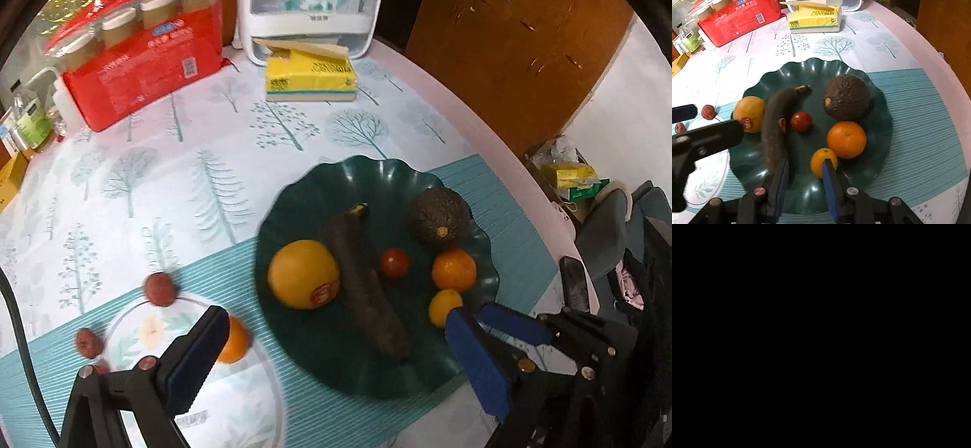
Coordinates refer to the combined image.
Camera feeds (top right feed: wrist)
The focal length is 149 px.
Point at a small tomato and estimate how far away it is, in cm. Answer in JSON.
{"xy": [801, 121], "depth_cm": 18.6}
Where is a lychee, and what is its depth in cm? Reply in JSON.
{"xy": [708, 112], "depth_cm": 25.4}
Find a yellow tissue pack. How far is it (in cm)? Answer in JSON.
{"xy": [815, 19], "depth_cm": 29.5}
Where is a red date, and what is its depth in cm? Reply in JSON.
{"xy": [680, 127], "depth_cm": 26.3}
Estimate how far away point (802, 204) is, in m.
0.15
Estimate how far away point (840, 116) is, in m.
0.16
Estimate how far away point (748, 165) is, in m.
0.19
